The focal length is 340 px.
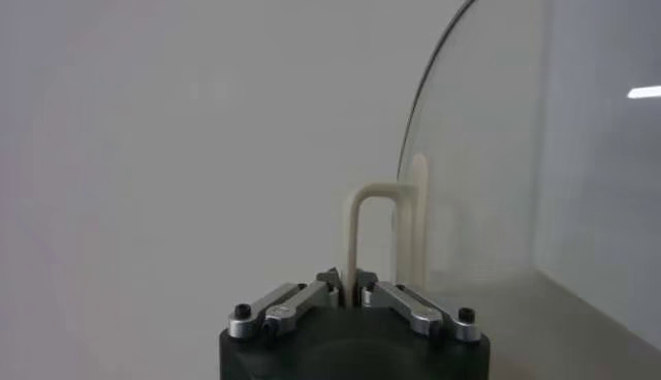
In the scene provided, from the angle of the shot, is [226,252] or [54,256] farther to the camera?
[54,256]

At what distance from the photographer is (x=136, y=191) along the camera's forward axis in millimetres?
544

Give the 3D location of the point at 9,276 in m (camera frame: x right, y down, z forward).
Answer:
(-0.547, 0.137, 0.576)

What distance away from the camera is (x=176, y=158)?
52.5 cm

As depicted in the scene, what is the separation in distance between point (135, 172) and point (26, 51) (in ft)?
0.836

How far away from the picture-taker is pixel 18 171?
1.829 ft

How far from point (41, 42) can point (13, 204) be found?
0.879 feet

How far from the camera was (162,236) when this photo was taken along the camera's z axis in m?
0.541

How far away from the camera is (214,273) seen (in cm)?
53.0

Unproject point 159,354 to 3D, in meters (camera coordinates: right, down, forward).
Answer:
(-0.283, 0.263, 0.559)

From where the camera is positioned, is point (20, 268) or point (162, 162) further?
point (20, 268)

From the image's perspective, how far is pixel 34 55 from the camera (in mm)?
533

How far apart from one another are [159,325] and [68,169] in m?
0.296

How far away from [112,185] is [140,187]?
5.4 centimetres

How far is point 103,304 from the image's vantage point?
22.35 inches

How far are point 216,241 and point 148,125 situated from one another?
21.0 cm

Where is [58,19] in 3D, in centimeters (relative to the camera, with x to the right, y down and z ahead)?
(-42.2, -27.3, 52.3)

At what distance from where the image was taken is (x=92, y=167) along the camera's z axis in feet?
1.810

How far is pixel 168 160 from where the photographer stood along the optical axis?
1.731 ft

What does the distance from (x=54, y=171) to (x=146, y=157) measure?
16.6cm

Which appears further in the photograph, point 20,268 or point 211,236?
point 20,268
